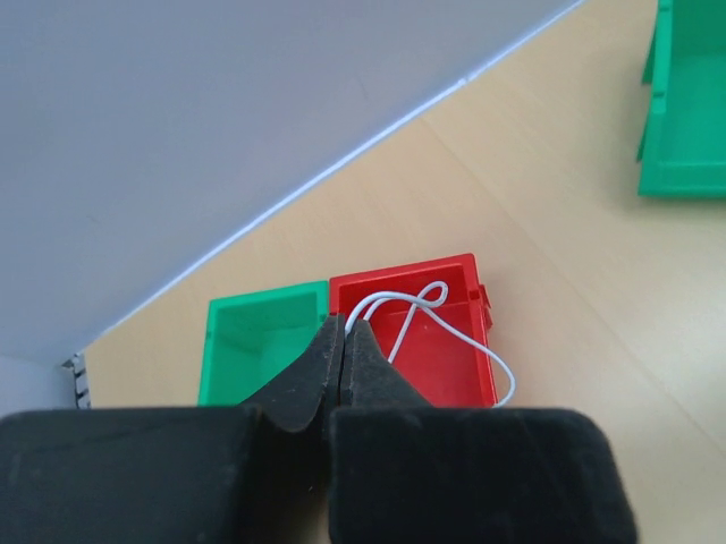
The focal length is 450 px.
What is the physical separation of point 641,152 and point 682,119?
48mm

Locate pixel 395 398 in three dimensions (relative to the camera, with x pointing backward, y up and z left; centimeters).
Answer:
(-8.1, -2.2, -0.5)

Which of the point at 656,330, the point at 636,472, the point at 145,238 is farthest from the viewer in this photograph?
the point at 145,238

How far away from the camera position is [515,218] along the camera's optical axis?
0.42 m

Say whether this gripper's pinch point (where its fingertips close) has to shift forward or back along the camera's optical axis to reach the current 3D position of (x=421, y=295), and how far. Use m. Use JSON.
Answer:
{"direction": "forward", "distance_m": 0.215}

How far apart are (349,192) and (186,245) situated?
202 millimetres

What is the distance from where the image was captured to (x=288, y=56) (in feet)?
1.32

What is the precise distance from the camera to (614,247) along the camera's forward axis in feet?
1.24

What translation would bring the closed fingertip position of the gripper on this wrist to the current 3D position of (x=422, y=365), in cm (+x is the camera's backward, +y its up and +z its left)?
(-24.2, -6.1, -5.5)

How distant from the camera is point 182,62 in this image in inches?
14.39

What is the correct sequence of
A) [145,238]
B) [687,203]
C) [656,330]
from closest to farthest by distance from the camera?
[656,330] < [687,203] < [145,238]

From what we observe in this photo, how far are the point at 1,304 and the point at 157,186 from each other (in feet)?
0.70

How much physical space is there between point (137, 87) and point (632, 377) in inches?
18.03

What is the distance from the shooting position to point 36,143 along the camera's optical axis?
14.21 inches

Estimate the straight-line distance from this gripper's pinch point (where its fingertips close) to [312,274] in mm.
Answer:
332

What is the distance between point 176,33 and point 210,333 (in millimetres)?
247

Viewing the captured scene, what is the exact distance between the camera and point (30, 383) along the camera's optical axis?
1.716 ft

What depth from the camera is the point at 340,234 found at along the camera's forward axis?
0.48 meters

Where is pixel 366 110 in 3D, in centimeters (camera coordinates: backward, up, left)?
(-48.9, 18.5, -0.1)

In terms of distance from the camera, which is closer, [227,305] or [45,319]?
[227,305]

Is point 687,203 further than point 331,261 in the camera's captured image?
No

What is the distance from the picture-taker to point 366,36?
0.42 meters

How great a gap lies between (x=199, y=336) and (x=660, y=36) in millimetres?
519

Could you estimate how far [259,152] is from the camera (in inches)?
18.40

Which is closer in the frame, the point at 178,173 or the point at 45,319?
the point at 178,173

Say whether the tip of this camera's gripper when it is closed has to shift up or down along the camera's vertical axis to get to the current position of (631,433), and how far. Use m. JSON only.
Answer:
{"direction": "down", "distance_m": 0.098}

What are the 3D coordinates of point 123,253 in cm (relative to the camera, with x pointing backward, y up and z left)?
(-48.5, 2.8, 26.8)
